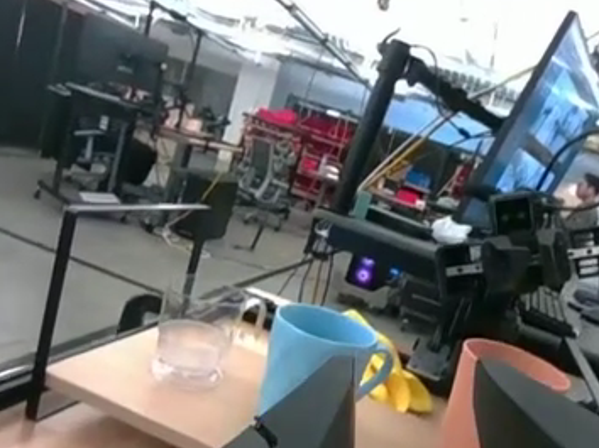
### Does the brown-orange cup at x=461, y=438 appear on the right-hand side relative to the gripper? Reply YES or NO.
YES

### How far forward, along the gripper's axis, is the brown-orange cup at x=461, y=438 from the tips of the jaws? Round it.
approx. 29 cm

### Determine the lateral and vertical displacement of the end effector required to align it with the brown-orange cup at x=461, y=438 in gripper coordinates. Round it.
7 cm right, then 22 cm down

